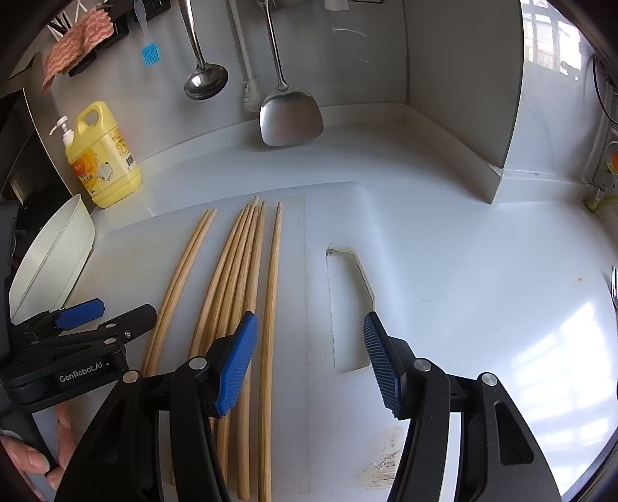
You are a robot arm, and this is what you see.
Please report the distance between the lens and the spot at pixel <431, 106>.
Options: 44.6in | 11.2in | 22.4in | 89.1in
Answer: 11.2in
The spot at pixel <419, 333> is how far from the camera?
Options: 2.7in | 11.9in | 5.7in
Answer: 5.7in
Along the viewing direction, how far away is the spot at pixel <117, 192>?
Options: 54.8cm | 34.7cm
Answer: 34.7cm
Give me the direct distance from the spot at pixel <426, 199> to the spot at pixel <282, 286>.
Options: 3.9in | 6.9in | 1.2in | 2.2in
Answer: 6.9in
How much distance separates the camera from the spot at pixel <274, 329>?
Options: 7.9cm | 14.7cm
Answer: 14.7cm
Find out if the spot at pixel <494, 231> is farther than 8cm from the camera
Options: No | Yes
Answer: Yes
